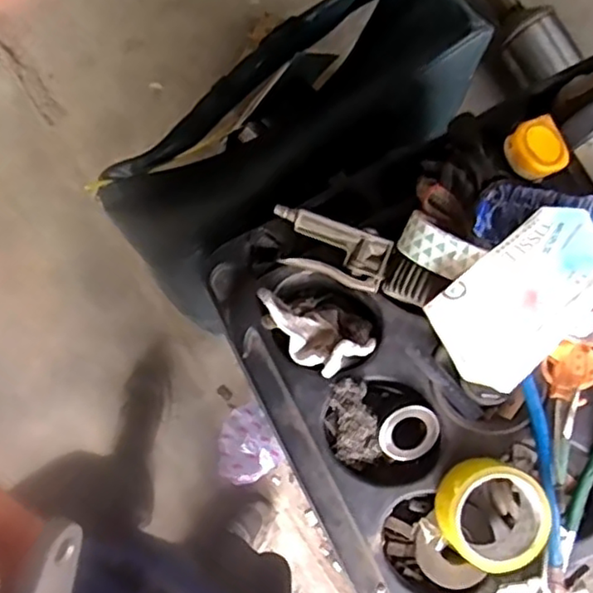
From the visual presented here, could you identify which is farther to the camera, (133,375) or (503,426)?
(133,375)

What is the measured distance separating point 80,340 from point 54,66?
662 millimetres

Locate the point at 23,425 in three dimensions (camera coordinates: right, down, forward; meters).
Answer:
(-0.559, 0.264, 1.312)

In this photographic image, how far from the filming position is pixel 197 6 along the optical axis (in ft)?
5.130

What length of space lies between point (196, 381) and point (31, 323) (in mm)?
371

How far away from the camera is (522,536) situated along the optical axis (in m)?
0.575

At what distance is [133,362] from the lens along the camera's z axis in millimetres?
1385

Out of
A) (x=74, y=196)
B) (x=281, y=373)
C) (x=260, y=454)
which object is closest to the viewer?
(x=281, y=373)

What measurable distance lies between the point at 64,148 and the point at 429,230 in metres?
1.173

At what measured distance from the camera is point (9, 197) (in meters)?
1.404

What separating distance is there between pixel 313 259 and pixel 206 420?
774 mm

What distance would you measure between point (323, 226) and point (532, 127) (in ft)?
0.768

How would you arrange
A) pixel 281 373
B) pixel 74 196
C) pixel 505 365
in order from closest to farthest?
pixel 505 365, pixel 281 373, pixel 74 196

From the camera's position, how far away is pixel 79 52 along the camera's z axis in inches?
61.11

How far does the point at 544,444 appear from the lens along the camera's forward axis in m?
0.588

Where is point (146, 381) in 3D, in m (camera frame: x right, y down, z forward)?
(-0.319, 0.183, 1.370)

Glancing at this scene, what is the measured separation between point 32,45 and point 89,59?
0.137 metres

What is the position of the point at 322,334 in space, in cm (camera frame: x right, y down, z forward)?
(2.5, 3.8, 64.4)

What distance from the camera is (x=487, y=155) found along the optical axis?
682 millimetres

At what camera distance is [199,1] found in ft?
5.151

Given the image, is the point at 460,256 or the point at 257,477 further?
the point at 257,477

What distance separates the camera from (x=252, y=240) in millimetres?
680

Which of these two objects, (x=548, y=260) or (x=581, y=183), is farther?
(x=581, y=183)
